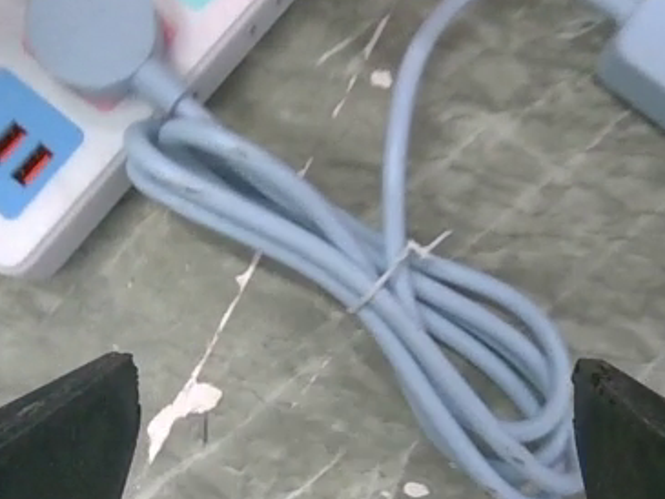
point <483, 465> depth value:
0.237 meters
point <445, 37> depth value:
0.282 meters
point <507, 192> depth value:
0.278 meters
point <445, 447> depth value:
0.241 meters
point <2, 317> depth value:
0.266 meters
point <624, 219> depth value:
0.279 meters
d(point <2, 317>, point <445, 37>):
0.179 meters
